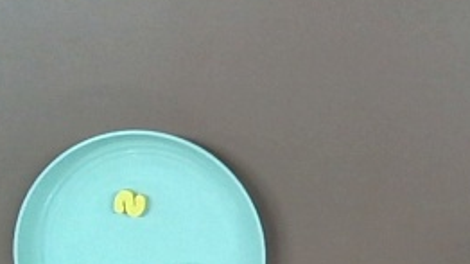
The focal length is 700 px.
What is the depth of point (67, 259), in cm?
56.6
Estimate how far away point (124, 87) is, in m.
0.56
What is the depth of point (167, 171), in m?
0.56
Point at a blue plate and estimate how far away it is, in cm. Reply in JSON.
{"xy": [90, 263], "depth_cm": 56.7}
